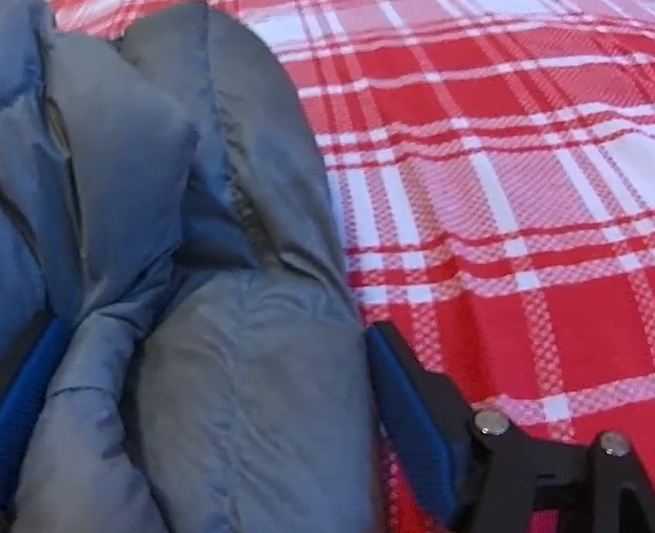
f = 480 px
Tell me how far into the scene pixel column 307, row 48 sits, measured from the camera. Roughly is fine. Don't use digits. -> twenty-six centimetres
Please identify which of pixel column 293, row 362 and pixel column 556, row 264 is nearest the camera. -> pixel column 293, row 362
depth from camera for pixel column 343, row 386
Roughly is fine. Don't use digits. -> eleven centimetres
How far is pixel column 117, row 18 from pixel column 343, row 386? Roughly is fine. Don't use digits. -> thirty-nine centimetres
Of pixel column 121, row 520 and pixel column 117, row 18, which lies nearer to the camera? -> pixel column 121, row 520
